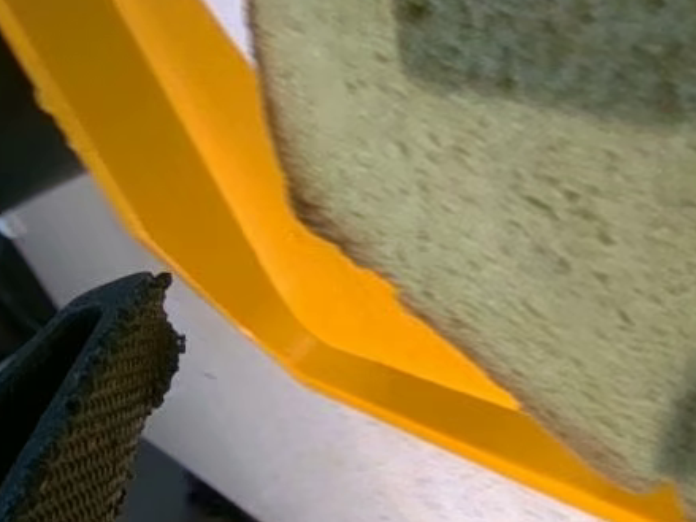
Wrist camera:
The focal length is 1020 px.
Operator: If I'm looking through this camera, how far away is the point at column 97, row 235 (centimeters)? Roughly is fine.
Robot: Around 51 centimeters.
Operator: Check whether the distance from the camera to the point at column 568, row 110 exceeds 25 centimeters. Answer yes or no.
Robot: No.
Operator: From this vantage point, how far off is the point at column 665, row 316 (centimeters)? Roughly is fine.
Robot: Around 11 centimeters.
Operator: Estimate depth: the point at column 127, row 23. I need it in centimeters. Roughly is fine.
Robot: Around 30 centimeters.
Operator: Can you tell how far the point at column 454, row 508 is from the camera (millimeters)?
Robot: Around 319 millimeters.
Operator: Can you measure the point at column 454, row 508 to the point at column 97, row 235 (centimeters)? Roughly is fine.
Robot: Around 26 centimeters.
